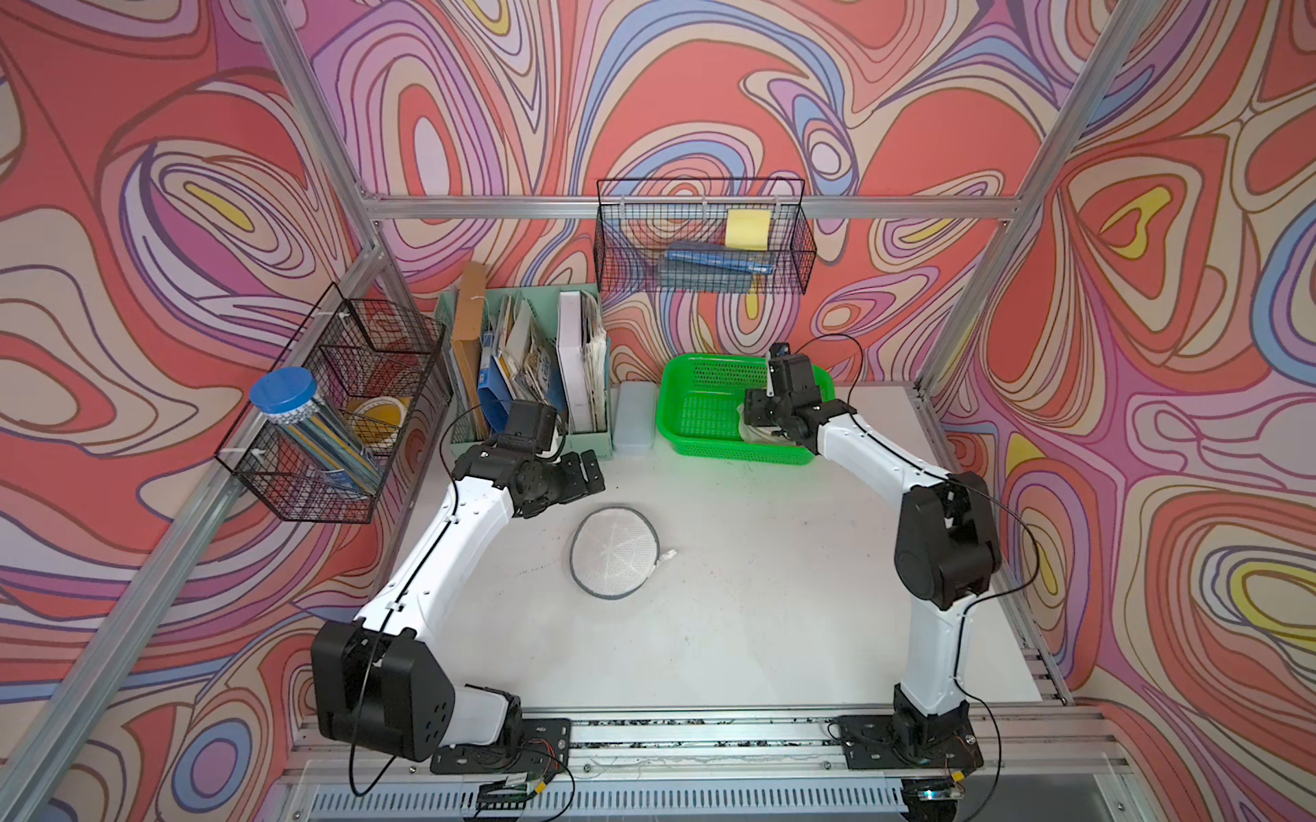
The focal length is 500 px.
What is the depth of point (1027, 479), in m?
0.926
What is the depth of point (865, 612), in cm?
89.7
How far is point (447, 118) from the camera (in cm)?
82.1
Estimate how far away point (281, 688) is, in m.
0.738
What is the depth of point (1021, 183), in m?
0.891
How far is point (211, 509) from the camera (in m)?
0.586
